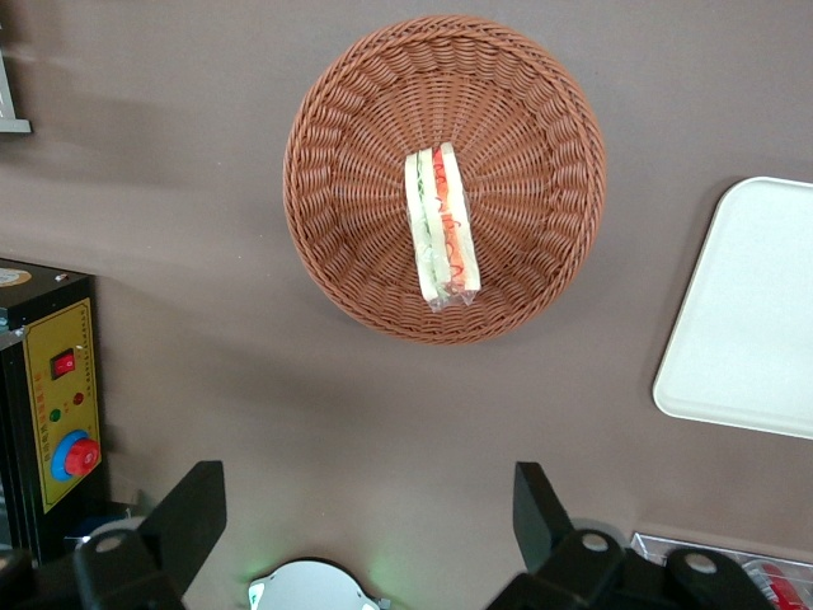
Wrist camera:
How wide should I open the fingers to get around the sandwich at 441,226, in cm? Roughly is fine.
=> roughly 5 cm
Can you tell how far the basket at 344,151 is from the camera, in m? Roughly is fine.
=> roughly 0.49 m
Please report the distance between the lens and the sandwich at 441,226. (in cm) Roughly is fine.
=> roughly 42 cm
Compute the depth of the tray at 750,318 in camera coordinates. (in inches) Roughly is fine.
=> roughly 20 in
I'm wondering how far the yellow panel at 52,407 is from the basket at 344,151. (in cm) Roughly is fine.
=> roughly 41 cm
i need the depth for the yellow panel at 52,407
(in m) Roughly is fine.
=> roughly 0.53 m
